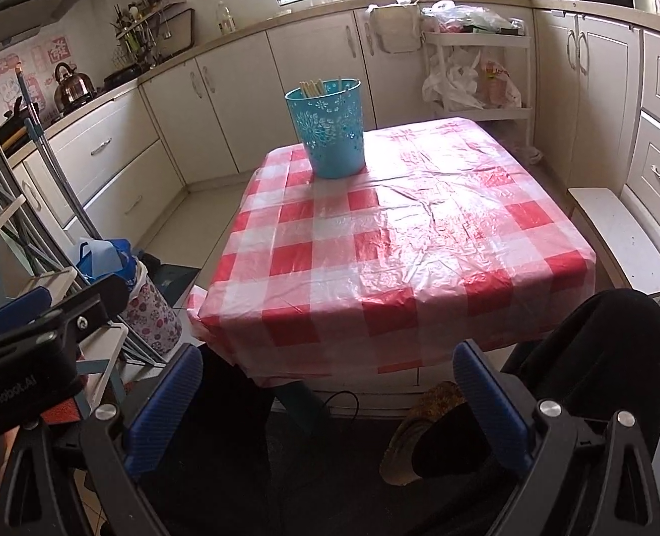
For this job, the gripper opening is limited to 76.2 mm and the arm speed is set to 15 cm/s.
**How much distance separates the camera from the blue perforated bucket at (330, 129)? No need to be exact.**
I'd estimate 0.47 m.

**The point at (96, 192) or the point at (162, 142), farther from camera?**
The point at (162, 142) is further away.

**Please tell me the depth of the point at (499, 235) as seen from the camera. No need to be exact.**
It's roughly 0.35 m from the lens.

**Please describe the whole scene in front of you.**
You are in a kitchen with pale cabinets and drawers along the walls, facing a table covered with a shiny checked cloth. A blue container with sticks in it stands on the table, and a white shelf rack holding plastic bags is behind it. A kettle sits on the counter to the left, and a person's dark-clothed legs are visible near the bottom.

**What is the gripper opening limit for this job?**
The gripper opening is limited to 76.2 mm.

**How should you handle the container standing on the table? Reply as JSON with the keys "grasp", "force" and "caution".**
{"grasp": "pinch the rim or hold both sides", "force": "gentle", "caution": "keep it upright so the sticks inside do not fall out"}

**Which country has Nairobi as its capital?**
Nairobi is the capital of Kenya.

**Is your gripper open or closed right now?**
It is open.

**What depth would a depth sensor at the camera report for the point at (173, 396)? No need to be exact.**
Roughly 0.08 m from the viewpoint.

